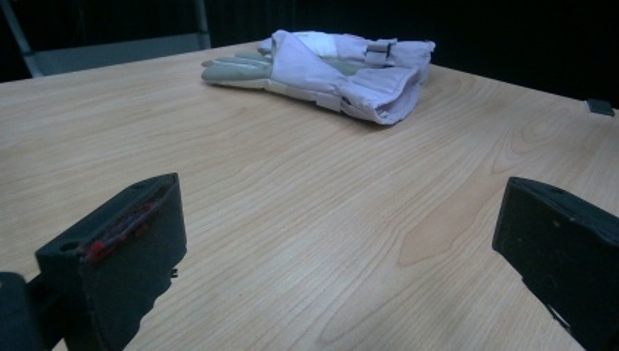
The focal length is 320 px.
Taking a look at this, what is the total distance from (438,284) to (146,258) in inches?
5.41

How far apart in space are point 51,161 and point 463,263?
11.45 inches

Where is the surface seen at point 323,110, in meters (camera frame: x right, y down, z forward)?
(0.014, -0.068, 0.332)

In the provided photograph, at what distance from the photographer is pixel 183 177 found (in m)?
0.226

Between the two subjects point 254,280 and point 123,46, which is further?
point 123,46

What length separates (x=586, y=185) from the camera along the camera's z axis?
23.0cm

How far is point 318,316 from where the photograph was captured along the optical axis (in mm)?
141

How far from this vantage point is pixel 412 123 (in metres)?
0.312

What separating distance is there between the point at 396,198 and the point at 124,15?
1.620 metres

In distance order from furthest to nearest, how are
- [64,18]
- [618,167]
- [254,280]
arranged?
[64,18] → [618,167] → [254,280]

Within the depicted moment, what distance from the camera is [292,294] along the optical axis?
15.0cm

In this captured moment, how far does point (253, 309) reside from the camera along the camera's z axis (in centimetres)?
14.3

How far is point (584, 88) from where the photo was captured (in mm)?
410

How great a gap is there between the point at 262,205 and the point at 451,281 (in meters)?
0.116

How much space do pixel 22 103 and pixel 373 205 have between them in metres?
0.372

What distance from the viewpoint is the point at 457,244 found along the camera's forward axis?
17.9cm

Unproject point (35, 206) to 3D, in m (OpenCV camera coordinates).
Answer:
(-0.170, 0.019, 0.195)

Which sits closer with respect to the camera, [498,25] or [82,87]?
[82,87]

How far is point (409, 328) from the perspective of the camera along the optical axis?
0.137 metres

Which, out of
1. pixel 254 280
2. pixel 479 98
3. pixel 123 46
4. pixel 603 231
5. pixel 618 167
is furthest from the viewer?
pixel 123 46

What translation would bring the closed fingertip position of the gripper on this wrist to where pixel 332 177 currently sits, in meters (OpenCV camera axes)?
(0.007, -0.006, 0.118)

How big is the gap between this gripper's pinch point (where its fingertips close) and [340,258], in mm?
67

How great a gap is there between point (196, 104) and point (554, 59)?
0.470 meters

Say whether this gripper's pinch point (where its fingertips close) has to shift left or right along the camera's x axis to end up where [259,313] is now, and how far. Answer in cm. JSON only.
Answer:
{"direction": "left", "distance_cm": 3.2}

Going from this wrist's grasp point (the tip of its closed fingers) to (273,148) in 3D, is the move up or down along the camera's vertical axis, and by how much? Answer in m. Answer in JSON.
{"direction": "up", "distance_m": 0.030}

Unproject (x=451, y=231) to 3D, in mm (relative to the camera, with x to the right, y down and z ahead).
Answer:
(84, 33, 188)

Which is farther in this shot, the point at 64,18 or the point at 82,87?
the point at 64,18
